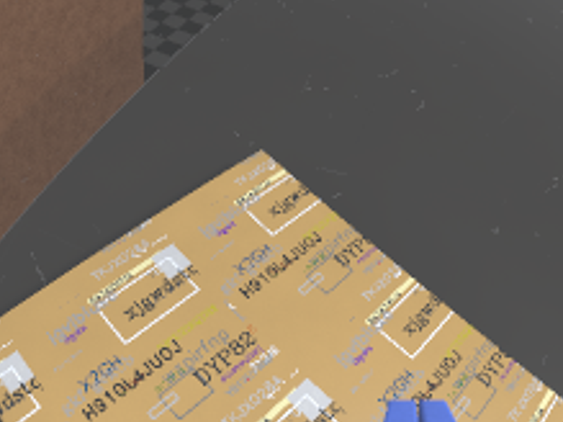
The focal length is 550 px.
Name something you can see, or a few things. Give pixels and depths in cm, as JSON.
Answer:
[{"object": "book", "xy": [271, 394], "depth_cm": 17.2}]

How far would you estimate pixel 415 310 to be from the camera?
197 mm

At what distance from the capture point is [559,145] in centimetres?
28.9

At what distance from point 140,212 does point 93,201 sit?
21mm

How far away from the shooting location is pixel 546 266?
0.23m

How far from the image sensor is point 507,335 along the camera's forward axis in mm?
210

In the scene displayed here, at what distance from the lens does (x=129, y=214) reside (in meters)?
0.23

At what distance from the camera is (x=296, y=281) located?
199mm

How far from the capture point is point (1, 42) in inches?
23.77

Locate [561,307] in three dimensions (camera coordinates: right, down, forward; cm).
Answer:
(12.3, 4.5, 22.1)

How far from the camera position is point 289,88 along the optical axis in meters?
0.29

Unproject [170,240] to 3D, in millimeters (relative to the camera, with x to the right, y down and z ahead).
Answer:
(-41, 11, 203)
